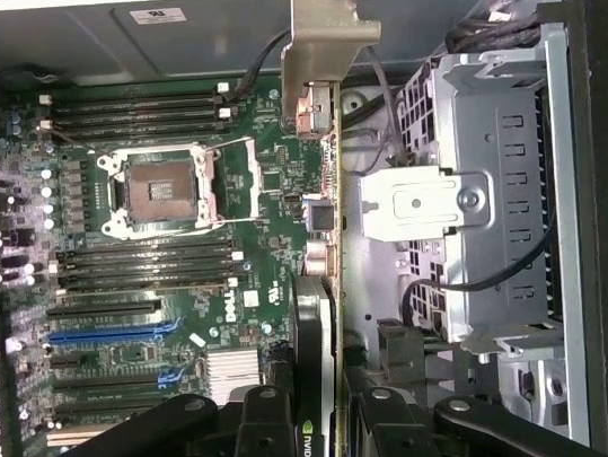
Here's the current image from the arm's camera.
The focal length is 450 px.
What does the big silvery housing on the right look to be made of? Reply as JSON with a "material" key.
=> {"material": "metal"}
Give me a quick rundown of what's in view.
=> An open Dell computer is seen from above, with a green motherboard on the left and a silvery metal housing and black cables on the right. Black gripper fingers at the bottom are on either side of an NVIDIA card seen edge-on. The board has a processor socket, memory slots and several expansion slots, one of them blue.
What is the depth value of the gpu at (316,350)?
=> 13.6 cm
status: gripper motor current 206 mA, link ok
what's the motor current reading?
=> 206 mA
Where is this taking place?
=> inside an open computer case
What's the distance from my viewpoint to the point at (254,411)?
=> 9.9 cm
